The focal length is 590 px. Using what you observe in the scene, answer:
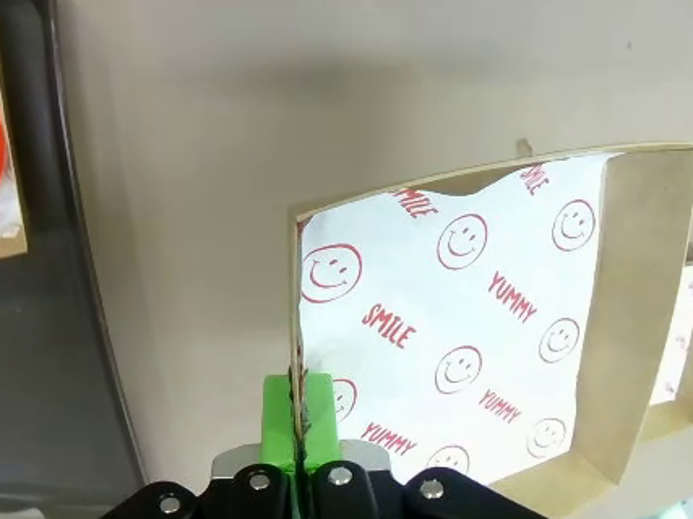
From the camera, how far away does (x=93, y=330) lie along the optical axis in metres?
0.337

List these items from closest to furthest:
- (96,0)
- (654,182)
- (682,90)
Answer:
1. (654,182)
2. (96,0)
3. (682,90)

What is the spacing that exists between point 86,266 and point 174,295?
0.056 metres

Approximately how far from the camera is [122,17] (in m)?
0.283

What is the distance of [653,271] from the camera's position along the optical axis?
180 millimetres

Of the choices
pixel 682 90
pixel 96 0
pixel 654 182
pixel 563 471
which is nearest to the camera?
pixel 654 182

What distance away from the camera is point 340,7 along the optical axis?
0.300 m

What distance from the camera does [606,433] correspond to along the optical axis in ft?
0.680

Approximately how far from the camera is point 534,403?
0.674 ft

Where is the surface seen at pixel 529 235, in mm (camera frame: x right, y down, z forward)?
(58, -7, 179)

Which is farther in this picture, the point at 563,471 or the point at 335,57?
the point at 335,57

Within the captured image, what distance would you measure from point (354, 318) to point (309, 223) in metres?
0.033

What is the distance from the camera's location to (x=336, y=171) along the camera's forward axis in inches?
13.08

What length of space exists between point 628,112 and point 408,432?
10.71 inches

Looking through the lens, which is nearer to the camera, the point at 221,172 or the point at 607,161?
the point at 607,161

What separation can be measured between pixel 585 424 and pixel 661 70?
0.249 meters

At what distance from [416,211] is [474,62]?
20.0 cm

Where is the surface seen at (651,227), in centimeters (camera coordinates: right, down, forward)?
(10.2, -0.9, 17.8)

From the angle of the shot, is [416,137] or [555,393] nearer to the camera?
[555,393]

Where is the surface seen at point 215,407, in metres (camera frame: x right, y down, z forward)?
(-0.085, 0.098, 0.373)

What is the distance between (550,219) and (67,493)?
1.262 feet

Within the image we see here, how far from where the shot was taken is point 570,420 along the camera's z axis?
0.716 ft

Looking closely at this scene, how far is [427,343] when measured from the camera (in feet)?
0.571
